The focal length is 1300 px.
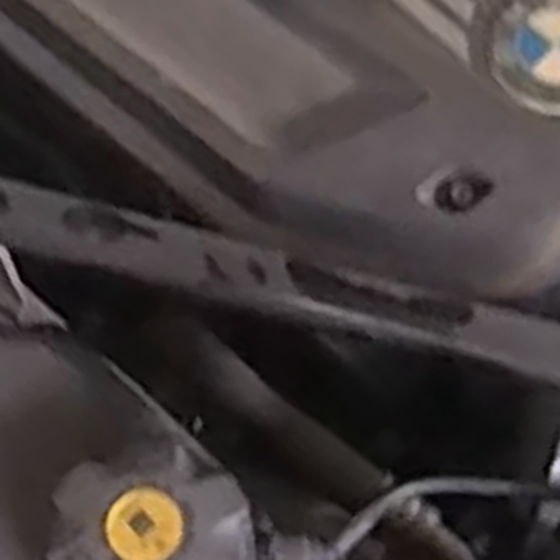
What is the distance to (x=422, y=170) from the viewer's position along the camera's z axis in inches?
24.22

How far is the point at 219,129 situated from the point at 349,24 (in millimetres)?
82

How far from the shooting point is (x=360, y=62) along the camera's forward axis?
24.91 inches

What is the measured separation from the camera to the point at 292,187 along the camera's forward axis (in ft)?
2.03

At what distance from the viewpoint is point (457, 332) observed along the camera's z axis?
0.55 metres

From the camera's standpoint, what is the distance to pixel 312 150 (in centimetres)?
62.3

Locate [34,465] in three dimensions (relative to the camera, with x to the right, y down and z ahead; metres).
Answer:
(-0.105, 0.080, 0.549)

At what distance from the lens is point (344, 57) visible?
634 millimetres

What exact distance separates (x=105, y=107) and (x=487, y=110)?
187mm

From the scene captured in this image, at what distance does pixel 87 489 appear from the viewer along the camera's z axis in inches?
20.46

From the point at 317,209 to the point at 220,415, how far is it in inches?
8.61

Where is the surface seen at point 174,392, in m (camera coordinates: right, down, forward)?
(-0.065, 0.069, 0.792)

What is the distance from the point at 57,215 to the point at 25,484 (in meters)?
0.12

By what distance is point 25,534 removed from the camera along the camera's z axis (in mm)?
538

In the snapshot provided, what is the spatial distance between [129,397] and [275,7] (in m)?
0.20

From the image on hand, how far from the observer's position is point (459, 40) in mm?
634

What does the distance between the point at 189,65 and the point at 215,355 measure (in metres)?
0.14

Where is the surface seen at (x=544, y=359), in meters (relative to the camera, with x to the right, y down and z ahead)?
(0.111, 0.033, 0.557)
